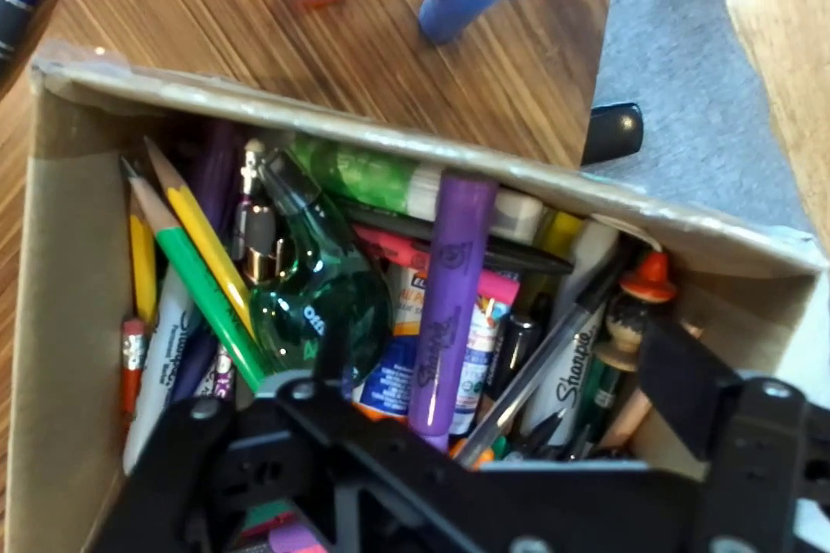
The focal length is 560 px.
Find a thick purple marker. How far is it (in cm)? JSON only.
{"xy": [452, 300], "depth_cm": 18.2}
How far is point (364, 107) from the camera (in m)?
0.231
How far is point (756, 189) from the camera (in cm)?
75.6
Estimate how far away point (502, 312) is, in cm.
20.9
